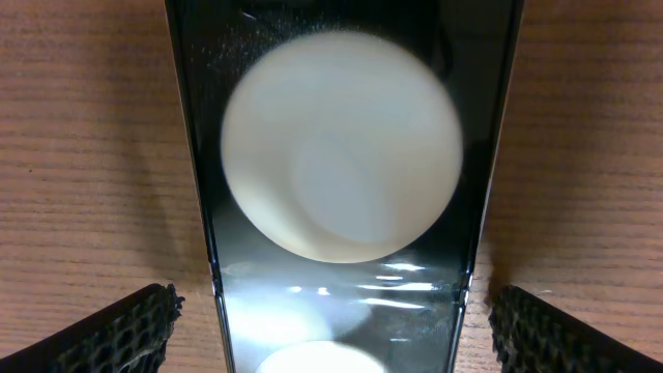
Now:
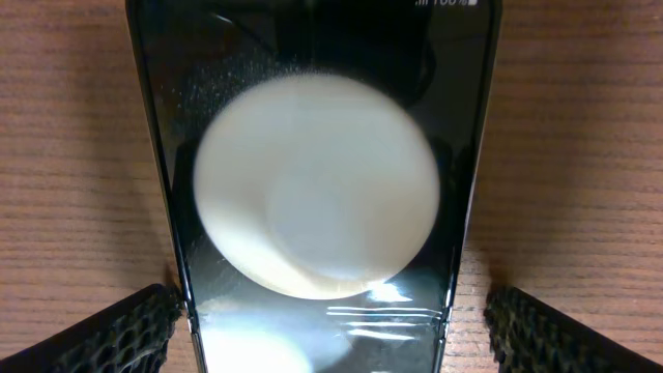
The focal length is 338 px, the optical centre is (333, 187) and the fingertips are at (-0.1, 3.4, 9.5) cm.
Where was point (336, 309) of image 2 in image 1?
[356, 275]
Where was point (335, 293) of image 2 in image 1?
[355, 257]
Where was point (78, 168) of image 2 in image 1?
[110, 131]
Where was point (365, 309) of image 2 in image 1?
[384, 275]
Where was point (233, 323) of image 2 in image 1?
[257, 288]
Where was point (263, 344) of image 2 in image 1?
[284, 308]
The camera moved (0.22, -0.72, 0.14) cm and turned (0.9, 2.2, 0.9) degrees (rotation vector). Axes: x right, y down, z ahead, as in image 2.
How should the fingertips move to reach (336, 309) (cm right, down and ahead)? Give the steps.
Match in image 1: (356, 275)
Lens distortion: small
With the camera's turn undone = (356, 275) rotated by (-0.9, -2.2, -0.9) degrees = (344, 280)
Parallax in y = 280 - 309 = -29 px
Pixels from centre = 280 - 187 = 93 px
Depth = (focal length × move down - pixels from centre × move ahead) / parallax = (338 × (-0.72) - 93 × 0.14) / (-29) = (-243.36 - 13.02) / (-29) = -256.38 / (-29) = 8.8 cm
Right of the camera = (x - centre x) × depth / focal length = (336 - 333) × 8.8 / 338 = 0.1 cm
Down from the camera = (y - centre y) × depth / focal length = (309 - 187) × 8.8 / 338 = 3.2 cm
Offset = (right, down, depth) - fingertips = (0.1, 3.2, 8.8) - (-0.1, 3.4, 9.5) = (0.2, -0.2, -0.7) cm
Between the fingers? yes
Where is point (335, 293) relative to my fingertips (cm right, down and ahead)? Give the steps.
Match in image 1: (355, 257)
Lens distortion: small
With the camera's turn undone = (355, 257) rotated by (-0.9, -2.2, -0.9) degrees = (343, 262)
Parallax in y = 262 - 293 = -31 px
Pixels from centre = 262 - 187 = 75 px
Depth = (focal length × move down - pixels from centre × move ahead) / parallax = (338 × (-0.72) - 75 × 0.14) / (-31) = (-243.36 - 10.5) / (-31) = -253.86 / (-31) = 8.2 cm
Right of the camera = (x - centre x) × depth / focal length = (335 - 333) × 8.2 / 338 = 0.0 cm
Down from the camera = (y - centre y) × depth / focal length = (293 - 187) × 8.2 / 338 = 2.6 cm
Offset = (right, down, depth) - fingertips = (0.0, 2.6, 8.2) - (-0.1, 3.4, 9.5) = (0.1, -0.8, -1.3) cm
Between the fingers? maybe
